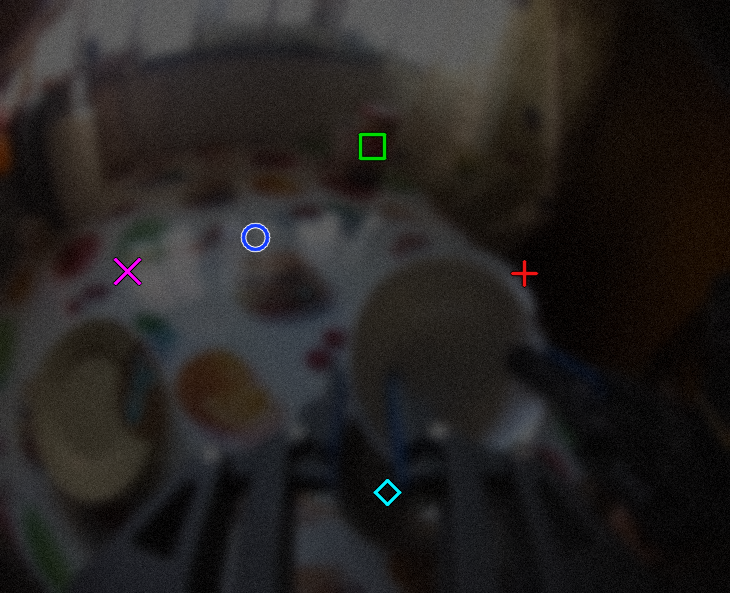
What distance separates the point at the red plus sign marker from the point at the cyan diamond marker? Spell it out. One thousand forty millimetres
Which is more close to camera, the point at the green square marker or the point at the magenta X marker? The point at the magenta X marker
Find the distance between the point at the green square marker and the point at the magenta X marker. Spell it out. Three hundred ninety-two millimetres
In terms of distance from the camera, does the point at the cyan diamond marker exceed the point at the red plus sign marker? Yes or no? No
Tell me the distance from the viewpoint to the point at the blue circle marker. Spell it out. Three hundred eight millimetres
